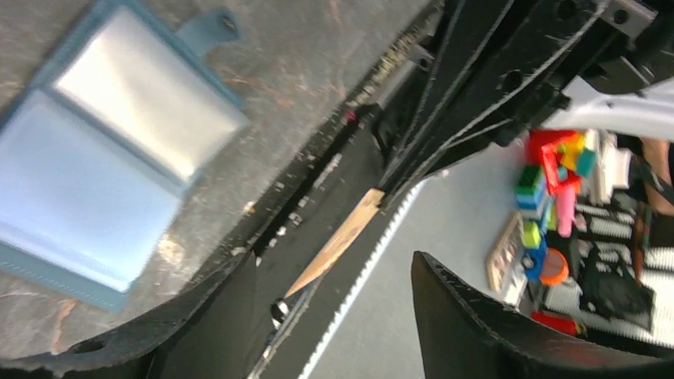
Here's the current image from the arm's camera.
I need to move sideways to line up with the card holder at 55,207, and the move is 140 mm to the left.
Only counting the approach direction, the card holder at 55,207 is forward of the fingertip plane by 56 mm.
